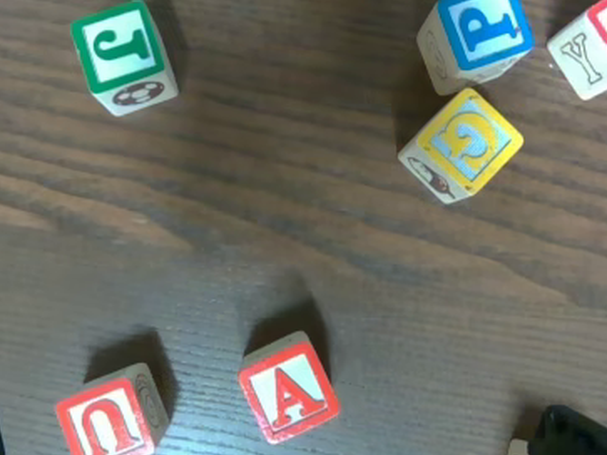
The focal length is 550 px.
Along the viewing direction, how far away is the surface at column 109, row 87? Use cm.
The camera is 19.9 cm from the surface at column 109, row 87.
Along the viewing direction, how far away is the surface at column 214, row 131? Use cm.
The camera is 23.1 cm from the surface at column 214, row 131.
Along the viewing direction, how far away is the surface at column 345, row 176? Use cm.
The camera is 23.4 cm from the surface at column 345, row 176.
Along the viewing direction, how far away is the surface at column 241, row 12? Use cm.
The camera is 23.5 cm from the surface at column 241, row 12.
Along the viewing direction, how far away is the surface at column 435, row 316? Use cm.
The camera is 23.2 cm from the surface at column 435, row 316.
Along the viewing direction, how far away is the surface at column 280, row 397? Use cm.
The camera is 19.6 cm from the surface at column 280, row 397.
